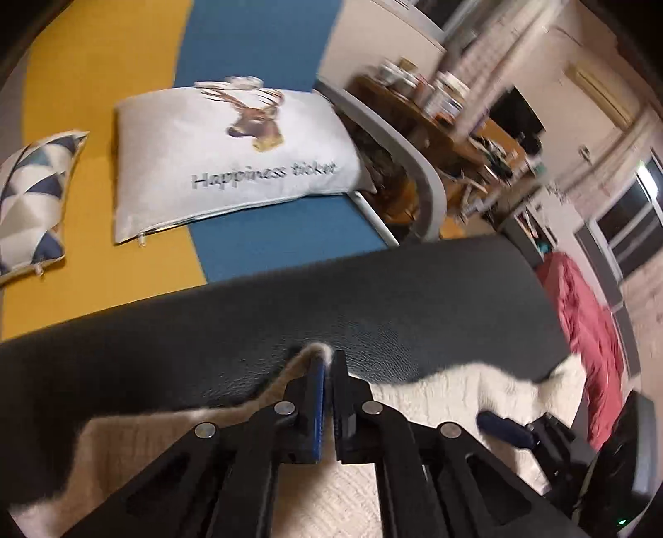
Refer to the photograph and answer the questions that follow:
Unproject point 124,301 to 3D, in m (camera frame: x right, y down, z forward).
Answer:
(-0.263, 0.016, 0.256)

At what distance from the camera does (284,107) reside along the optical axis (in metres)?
0.404

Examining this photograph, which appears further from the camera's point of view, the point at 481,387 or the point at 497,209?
the point at 497,209

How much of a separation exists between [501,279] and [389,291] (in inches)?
9.20

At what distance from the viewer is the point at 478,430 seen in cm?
14.8

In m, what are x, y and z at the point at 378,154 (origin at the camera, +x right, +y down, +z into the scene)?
(0.227, -0.588, 0.989)

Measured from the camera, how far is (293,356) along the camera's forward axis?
0.133m

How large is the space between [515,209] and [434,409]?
105.21 inches

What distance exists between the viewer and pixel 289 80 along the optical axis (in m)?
0.477

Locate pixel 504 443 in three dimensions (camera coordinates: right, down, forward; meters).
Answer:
(0.144, 0.125, 0.139)

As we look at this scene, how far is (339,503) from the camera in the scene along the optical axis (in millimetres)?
86

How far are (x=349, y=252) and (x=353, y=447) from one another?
16.63 inches

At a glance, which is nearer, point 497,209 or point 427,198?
point 427,198

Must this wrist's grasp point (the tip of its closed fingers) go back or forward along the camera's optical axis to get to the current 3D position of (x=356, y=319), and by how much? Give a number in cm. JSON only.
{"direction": "forward", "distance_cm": 3.5}

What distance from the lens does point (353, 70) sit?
2.506ft

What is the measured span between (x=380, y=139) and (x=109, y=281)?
1.809 ft

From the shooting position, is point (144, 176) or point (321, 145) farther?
point (321, 145)

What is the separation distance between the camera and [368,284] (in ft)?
0.614

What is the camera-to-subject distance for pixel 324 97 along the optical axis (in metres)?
0.520

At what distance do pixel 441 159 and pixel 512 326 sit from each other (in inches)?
28.84

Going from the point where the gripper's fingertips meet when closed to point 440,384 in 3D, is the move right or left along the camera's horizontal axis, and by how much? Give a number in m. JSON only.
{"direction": "right", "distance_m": 0.077}

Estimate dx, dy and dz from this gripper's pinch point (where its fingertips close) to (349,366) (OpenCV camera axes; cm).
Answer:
(1.4, 1.0, 1.2)

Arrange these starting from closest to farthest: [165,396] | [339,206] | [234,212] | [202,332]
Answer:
1. [165,396]
2. [202,332]
3. [234,212]
4. [339,206]

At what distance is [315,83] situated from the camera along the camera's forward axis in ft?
1.735

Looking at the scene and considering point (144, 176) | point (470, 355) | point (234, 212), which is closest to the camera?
point (470, 355)

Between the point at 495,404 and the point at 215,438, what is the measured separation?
20.3cm

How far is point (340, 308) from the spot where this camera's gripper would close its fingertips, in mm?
41
